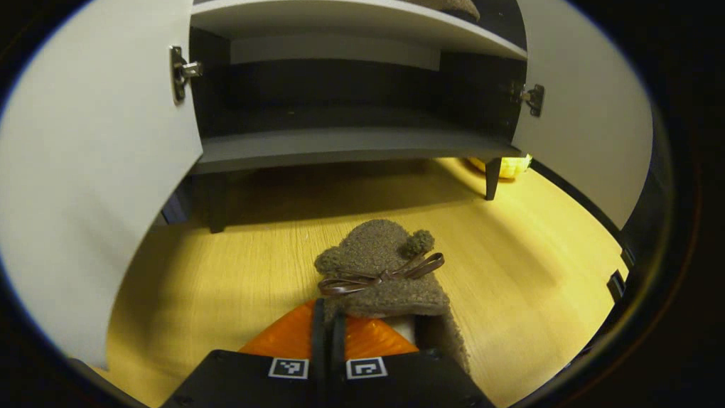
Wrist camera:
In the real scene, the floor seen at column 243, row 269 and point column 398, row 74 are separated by 0.53 m, point to point.
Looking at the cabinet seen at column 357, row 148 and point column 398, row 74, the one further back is point column 398, row 74.
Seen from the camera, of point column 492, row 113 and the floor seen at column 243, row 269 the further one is point column 492, row 113.
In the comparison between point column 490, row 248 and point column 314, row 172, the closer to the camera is point column 490, row 248.
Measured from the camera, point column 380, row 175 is 0.43 m away.
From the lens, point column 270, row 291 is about 0.21 m away.
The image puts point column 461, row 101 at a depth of 0.41 m.
